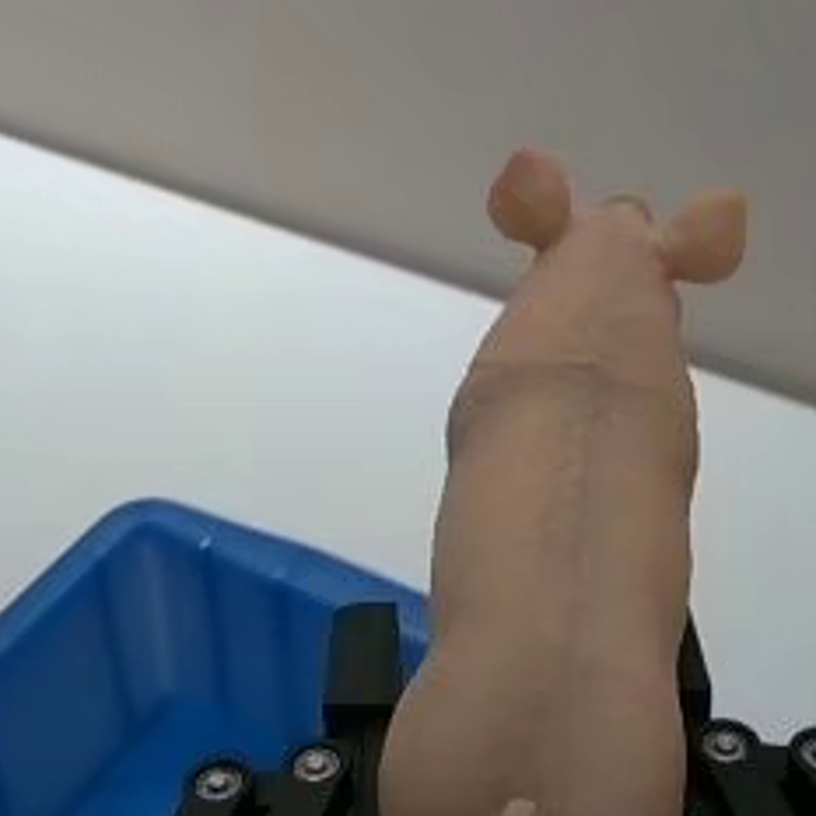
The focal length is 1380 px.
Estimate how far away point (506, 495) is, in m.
0.146
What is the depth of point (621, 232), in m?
0.167
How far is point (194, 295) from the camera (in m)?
0.559
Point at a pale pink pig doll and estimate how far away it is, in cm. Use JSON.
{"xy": [534, 754], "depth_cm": 13.0}
